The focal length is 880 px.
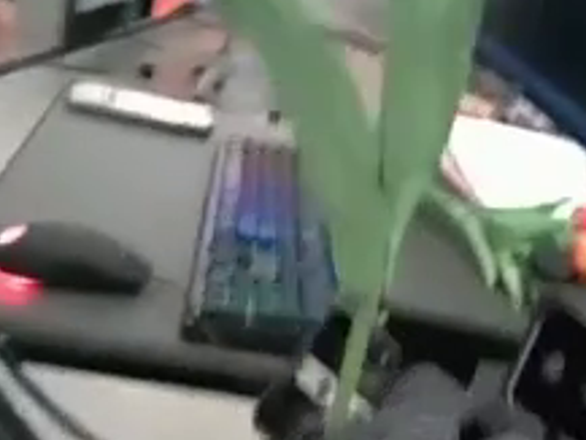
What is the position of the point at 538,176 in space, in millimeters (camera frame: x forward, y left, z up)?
(944, -271, 50)

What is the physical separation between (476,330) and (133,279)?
28.0 cm

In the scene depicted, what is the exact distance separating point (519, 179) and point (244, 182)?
0.293m

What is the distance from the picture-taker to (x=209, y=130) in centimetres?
114.4

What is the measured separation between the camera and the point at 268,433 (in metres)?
0.320

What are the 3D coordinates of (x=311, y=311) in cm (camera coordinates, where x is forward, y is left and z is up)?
(73.5, -1.7, -7.6)

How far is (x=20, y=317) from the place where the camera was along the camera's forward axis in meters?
0.704

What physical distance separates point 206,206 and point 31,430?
49.8 cm

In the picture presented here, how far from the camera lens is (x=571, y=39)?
0.842 meters

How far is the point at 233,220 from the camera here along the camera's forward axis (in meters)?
0.873

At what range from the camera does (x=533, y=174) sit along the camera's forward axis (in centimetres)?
95.1

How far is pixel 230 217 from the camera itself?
2.882 feet

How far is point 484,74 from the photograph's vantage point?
105.1 centimetres

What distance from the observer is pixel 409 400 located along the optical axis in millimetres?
300

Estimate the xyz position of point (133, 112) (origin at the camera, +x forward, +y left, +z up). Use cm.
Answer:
(114.3, 18.2, 12.8)

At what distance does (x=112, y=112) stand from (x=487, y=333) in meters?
0.610

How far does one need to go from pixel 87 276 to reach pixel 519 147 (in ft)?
1.763
